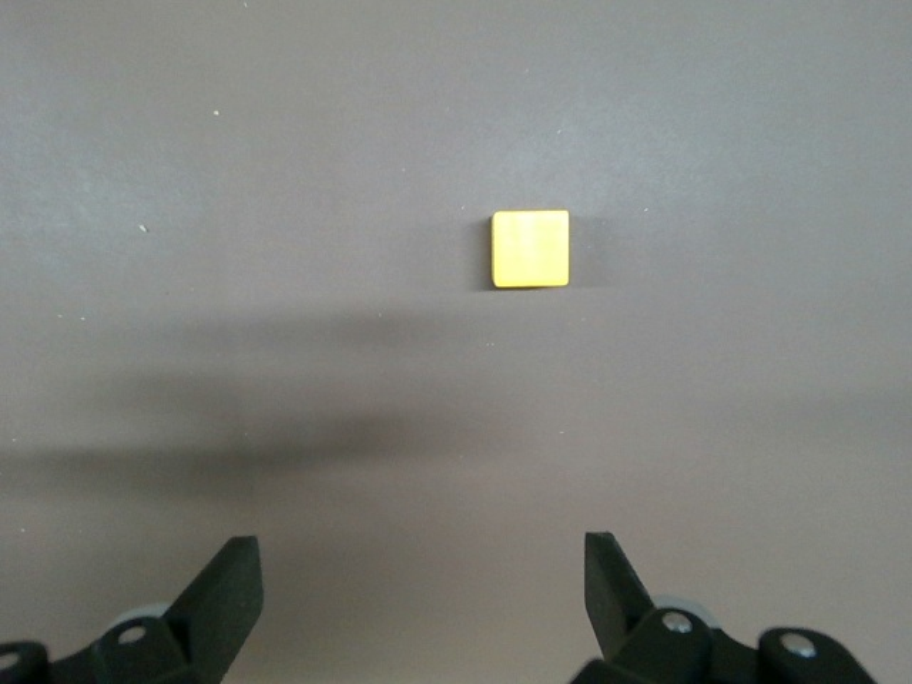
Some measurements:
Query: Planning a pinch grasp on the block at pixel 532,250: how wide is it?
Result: That'd be about 5.2 centimeters.
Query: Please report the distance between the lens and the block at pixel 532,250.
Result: 36.1 centimeters.
